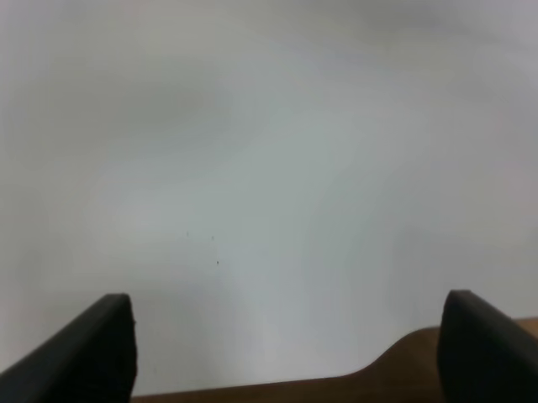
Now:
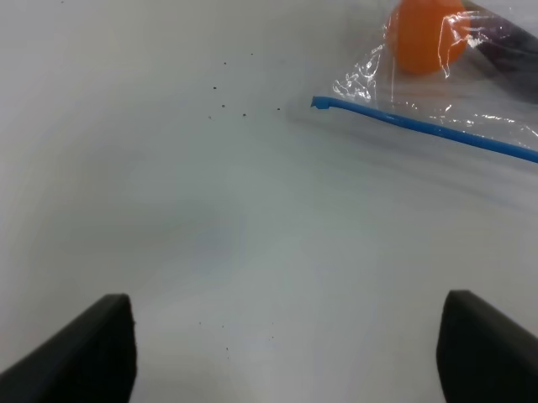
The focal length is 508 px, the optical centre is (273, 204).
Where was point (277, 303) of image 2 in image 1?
[272, 209]
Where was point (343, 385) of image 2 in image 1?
[341, 298]
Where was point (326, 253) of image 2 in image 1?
[327, 151]
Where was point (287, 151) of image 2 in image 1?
[285, 26]
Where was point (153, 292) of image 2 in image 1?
[133, 196]
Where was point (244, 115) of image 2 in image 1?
out of view
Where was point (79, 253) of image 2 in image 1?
[46, 149]
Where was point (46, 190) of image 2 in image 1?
[1, 73]
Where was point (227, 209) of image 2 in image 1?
[214, 99]
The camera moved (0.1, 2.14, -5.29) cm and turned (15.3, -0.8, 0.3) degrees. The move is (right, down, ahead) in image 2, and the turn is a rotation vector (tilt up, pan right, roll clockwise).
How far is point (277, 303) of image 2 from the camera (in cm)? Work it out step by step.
In image 1: (272, 209)
Lens distortion: small
With the camera's turn undone = (272, 209) rotated by (-15.3, 0.8, -0.3) degrees = (280, 348)
Disparity in y = 348 - 303 = 45 px
Pixels from centre = 348 - 204 = 144 px
Depth = (focal length * move down - pixels from centre * move ahead) / disparity = (508 * 2.14 - 144 * (-5.29)) / 45 = (1087.12 - (-761.76)) / 45 = 1848.88 / 45 = 41.1 cm
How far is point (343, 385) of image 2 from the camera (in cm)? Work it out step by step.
In image 1: (341, 298)
Lens distortion: small
With the camera's turn undone = (341, 298) rotated by (-15.3, 0.8, -0.3) degrees = (356, 449)
Disparity in y = 449 - 385 = 64 px
Pixels from centre = 449 - 204 = 245 px
Depth = (focal length * move down - pixels from centre * move ahead) / disparity = (508 * 2.14 - 245 * (-5.29)) / 64 = (1087.12 - (-1296.05)) / 64 = 2383.17 / 64 = 37.2 cm
